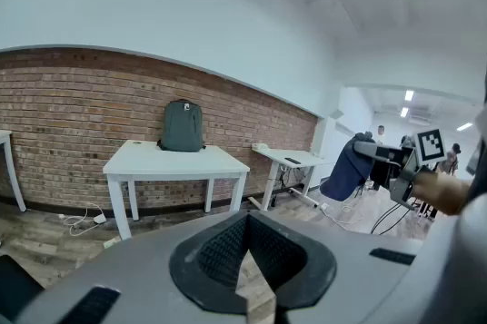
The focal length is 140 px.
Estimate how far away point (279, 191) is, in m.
2.13
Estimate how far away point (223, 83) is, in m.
1.24
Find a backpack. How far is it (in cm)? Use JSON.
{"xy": [181, 126], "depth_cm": 90.6}
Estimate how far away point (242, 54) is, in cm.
112.6
